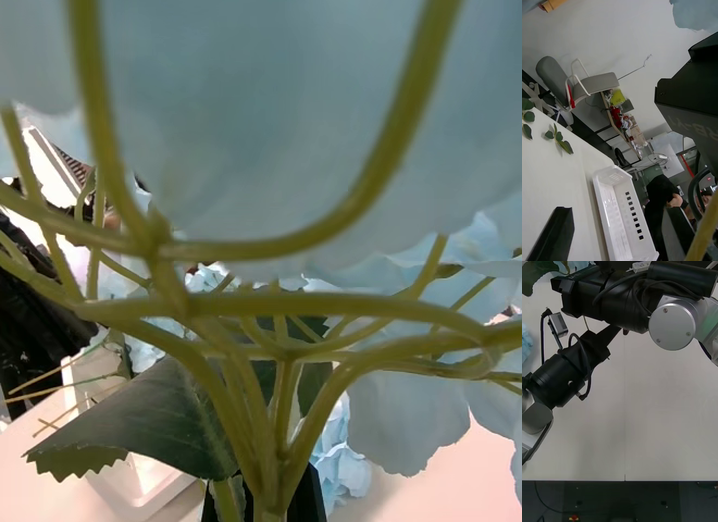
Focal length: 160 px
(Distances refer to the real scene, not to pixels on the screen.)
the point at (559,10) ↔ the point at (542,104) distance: 0.95 meters
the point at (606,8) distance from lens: 1.65 meters
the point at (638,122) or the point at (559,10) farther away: the point at (638,122)
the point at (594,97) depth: 2.61 meters
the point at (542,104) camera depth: 1.79 meters
